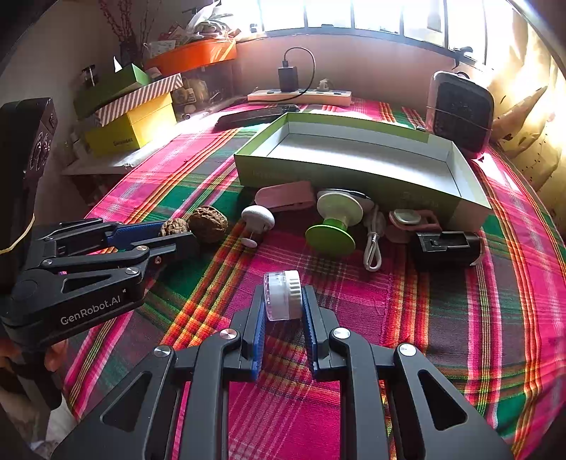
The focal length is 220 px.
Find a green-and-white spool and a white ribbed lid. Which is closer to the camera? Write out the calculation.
Green-and-white spool: pixel (332, 230), depth ≈ 12.8 cm
White ribbed lid: pixel (294, 296), depth ≈ 10.5 cm
Comparison: 10.5 < 12.8
Closer to the camera: white ribbed lid
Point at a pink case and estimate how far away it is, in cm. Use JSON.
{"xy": [287, 194], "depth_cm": 16.9}
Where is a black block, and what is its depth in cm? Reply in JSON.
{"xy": [446, 243], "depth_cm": 12.4}
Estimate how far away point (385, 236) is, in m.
0.158
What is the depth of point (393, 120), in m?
0.350
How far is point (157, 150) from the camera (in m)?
0.348
